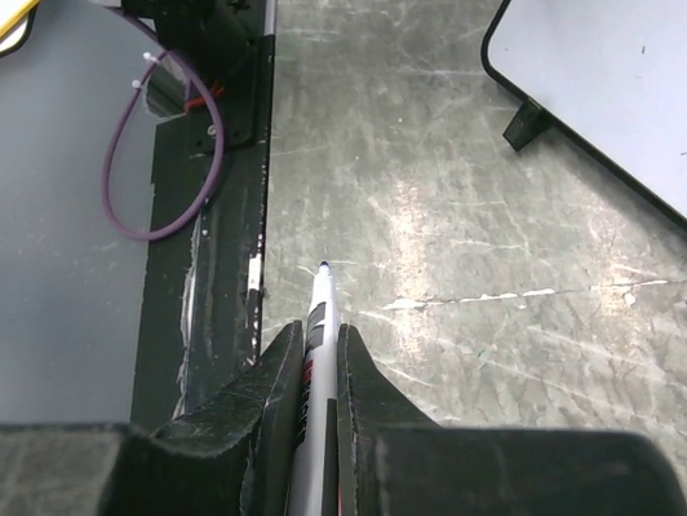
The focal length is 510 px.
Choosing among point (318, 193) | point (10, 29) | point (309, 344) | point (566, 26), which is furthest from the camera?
point (10, 29)

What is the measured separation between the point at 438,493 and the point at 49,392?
51.9cm

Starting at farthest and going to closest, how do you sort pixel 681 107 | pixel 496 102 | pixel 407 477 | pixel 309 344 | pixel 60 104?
pixel 60 104 > pixel 496 102 > pixel 681 107 > pixel 309 344 > pixel 407 477

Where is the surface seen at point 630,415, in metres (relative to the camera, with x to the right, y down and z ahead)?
(0.163, 0.090, 0.285)

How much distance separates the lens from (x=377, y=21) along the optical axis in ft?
1.454

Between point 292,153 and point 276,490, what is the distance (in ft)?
1.222

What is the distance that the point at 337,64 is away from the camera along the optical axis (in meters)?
0.446

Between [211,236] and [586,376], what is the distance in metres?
0.307

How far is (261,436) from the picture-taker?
0.077 meters

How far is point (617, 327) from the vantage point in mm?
301

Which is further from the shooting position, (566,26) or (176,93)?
(176,93)

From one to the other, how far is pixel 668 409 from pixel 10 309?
1.876ft

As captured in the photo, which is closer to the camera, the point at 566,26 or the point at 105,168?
the point at 566,26

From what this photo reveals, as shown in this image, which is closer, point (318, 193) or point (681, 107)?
point (681, 107)

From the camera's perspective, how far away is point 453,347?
0.335 m

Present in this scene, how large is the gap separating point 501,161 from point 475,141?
2.5cm

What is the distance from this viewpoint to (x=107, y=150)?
1.697ft

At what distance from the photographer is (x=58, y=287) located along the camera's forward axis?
493 mm

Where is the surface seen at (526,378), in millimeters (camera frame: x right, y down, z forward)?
(113, 74, 312)

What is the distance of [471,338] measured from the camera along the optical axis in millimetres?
332

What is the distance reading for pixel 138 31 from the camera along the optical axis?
1.851ft

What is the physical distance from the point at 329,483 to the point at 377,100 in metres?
0.366

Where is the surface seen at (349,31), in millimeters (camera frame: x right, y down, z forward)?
(5, -199, 452)
